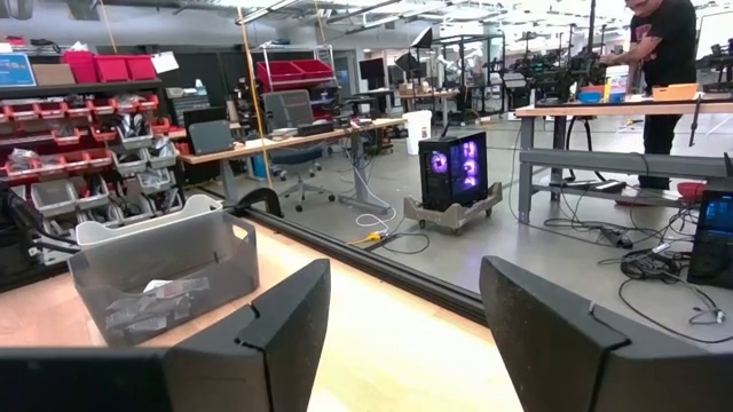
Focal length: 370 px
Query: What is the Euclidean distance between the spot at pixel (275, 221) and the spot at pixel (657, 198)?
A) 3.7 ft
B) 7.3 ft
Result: B)
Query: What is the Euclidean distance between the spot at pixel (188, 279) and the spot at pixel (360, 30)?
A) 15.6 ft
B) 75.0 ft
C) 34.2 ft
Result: A)
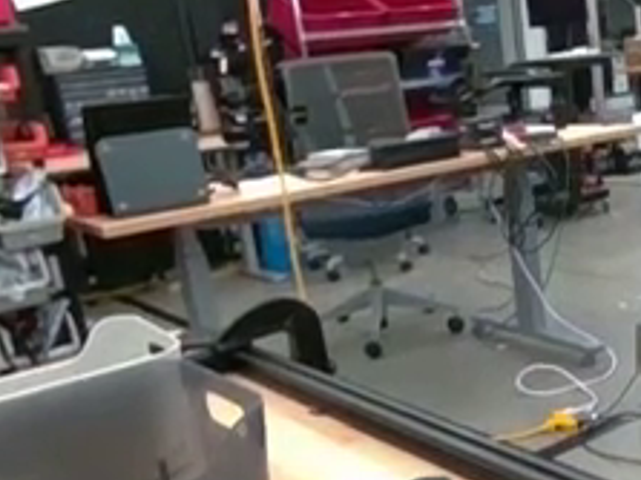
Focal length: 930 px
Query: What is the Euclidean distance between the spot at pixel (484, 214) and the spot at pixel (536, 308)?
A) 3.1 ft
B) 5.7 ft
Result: B)
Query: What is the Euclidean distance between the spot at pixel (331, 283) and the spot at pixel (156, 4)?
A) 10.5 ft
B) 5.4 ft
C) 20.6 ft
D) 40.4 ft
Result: B)
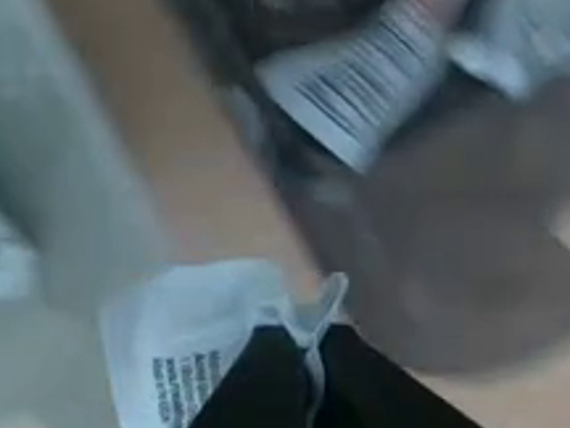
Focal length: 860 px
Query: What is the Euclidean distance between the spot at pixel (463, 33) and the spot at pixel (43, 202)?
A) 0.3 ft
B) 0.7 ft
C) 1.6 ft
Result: A)
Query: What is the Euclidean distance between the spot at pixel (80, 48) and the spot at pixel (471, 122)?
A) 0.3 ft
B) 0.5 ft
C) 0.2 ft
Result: A)
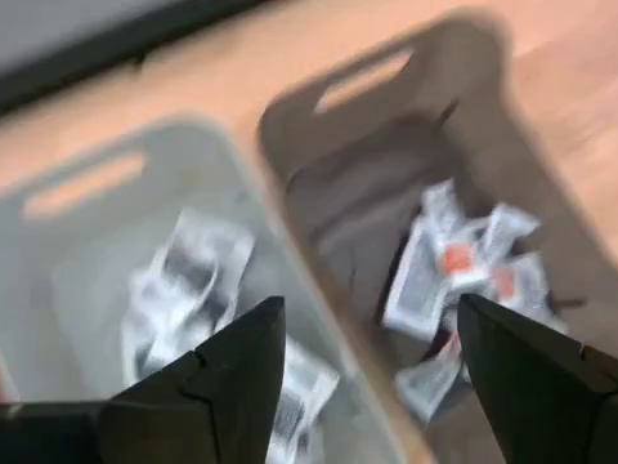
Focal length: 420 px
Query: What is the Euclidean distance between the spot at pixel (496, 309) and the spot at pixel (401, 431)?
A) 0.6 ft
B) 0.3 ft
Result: A)
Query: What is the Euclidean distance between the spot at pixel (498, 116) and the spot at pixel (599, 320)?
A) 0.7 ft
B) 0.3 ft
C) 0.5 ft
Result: C)
